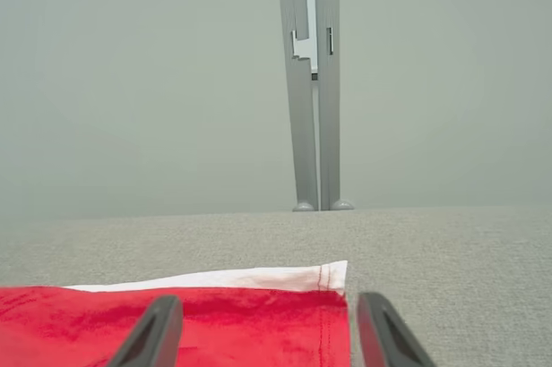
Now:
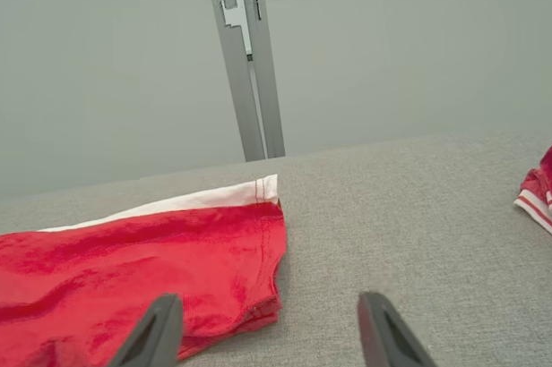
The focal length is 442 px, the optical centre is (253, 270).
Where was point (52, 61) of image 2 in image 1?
[108, 76]
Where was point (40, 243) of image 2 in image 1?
[68, 305]
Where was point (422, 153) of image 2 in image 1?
[509, 234]
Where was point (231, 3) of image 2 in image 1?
[303, 34]
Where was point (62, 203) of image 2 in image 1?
[98, 240]
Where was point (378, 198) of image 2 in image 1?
[459, 293]
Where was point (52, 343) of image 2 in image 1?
out of view
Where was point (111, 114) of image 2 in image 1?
[162, 135]
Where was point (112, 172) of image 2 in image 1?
[155, 193]
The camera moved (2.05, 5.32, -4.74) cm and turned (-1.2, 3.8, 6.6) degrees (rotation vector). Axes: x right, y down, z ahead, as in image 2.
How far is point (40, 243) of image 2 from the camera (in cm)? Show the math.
Same point in image 1: (68, 305)
Lens distortion: small
Corrected for the turn = (68, 305) rotated by (1.2, -3.8, -6.6) degrees = (38, 320)
Shift in y = 320 - 243 = 77 px
Pixels from centre = 320 - 270 = 50 px
Depth = (focal length * move down - pixels from centre * move ahead) / shift = (442 * 5.32 - 50 * (-4.74)) / 77 = (2351.44 - (-237)) / 77 = 2588.44 / 77 = 33.6 cm
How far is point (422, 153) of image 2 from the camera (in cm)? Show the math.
Same point in image 1: (509, 234)
Lens distortion: small
Corrected for the turn = (509, 234) rotated by (1.2, -3.8, -6.6) degrees = (466, 199)
Shift in y = 199 - 153 = 46 px
Pixels from centre = 199 - 270 = -71 px
Depth = (focal length * move down - pixels from centre * move ahead) / shift = (442 * 5.32 - (-71) * (-4.74)) / 46 = (2351.44 - 336.54) / 46 = 2014.9 / 46 = 43.8 cm
